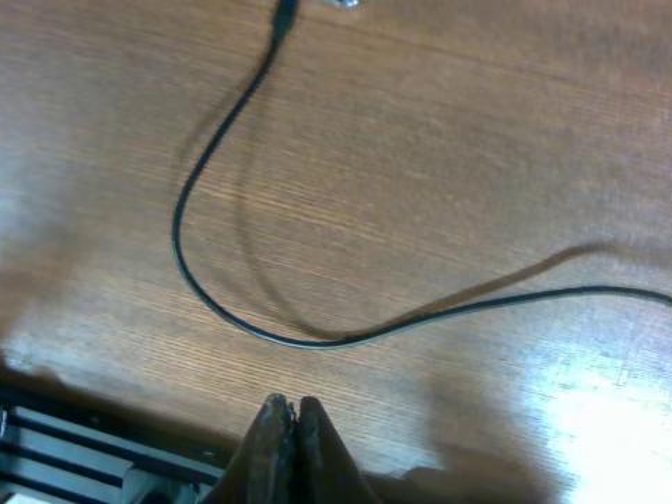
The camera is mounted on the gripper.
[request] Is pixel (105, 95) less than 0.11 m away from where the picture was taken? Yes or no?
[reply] no
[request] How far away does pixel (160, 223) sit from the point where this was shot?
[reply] Around 0.261 m.
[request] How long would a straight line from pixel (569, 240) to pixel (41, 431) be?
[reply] Estimated: 0.328 m.
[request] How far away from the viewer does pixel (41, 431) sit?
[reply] Around 0.264 m.
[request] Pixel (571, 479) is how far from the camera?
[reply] Somewhere near 0.275 m.
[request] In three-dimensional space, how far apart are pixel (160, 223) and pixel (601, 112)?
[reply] I'd say 0.246 m.
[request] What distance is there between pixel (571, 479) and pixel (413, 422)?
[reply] Best guess: 0.096 m.
